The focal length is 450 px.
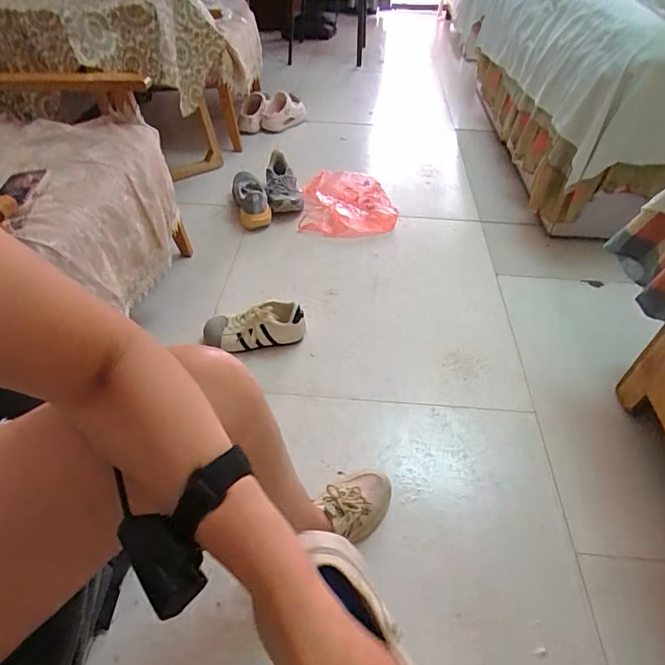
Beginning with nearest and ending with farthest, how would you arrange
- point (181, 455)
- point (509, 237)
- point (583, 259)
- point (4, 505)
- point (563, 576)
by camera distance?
1. point (181, 455)
2. point (4, 505)
3. point (563, 576)
4. point (583, 259)
5. point (509, 237)

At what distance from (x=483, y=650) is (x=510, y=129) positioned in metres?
1.511

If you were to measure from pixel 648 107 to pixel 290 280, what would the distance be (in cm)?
99.0

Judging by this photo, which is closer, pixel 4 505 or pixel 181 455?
pixel 181 455

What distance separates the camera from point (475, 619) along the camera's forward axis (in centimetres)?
72.2

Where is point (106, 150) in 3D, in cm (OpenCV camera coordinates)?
(-48.2, -38.7, 95.8)

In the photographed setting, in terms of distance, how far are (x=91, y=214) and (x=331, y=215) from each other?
0.737 metres

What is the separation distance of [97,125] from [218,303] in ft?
1.773

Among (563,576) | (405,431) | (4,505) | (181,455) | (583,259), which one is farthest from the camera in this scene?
(583,259)

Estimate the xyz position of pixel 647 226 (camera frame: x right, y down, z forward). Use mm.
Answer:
(568, -191, 811)

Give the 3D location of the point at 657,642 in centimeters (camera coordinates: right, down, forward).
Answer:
(54.6, 52.0, 75.4)

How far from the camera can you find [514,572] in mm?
774

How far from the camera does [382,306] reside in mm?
1195

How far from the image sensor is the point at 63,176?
0.879 m

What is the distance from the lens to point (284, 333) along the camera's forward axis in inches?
42.43

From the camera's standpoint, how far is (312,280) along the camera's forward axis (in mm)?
1267

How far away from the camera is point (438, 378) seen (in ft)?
3.441

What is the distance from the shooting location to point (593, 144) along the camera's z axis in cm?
113.4

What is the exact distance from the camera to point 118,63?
1135mm

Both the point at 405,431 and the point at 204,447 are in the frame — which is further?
the point at 405,431

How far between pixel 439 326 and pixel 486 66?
1203 millimetres

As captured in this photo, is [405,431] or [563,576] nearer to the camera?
[563,576]

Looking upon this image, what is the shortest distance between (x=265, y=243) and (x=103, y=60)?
610 mm
